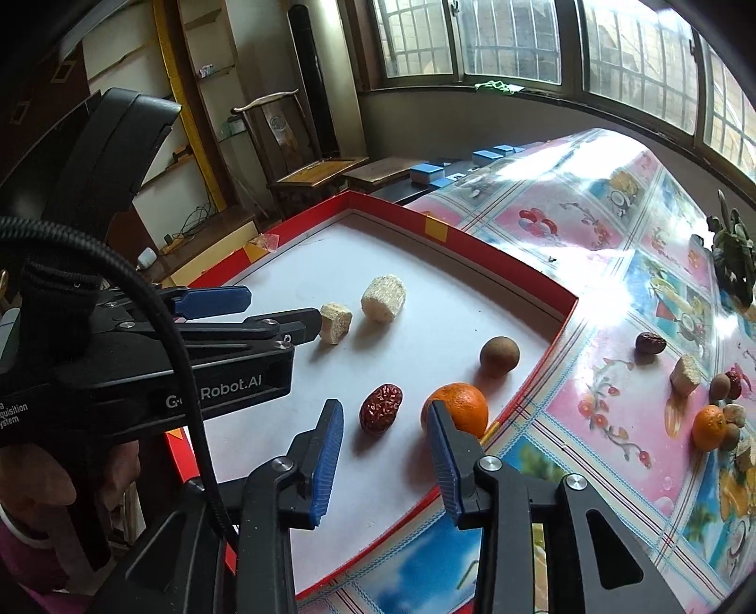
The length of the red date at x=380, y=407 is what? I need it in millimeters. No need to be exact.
30
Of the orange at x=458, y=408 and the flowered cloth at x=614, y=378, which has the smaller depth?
orange
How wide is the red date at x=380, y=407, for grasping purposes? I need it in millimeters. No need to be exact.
19
